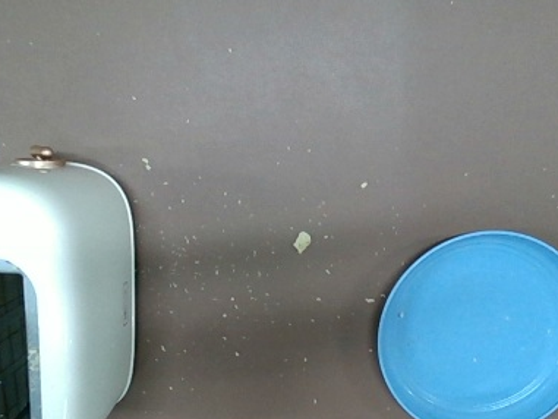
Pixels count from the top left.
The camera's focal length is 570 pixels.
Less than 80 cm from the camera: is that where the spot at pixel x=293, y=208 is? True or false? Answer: true
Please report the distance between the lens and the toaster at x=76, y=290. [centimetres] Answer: 37.7 cm or so.
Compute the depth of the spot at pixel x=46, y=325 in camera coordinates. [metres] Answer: The spot at pixel x=46, y=325 sits about 0.361 m away.
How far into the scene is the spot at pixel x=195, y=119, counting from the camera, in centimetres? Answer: About 50.7 cm.
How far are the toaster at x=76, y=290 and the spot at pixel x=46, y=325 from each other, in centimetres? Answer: My estimate is 3.0 cm.
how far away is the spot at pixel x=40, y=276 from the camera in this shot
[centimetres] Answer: Roughly 35.8 cm.
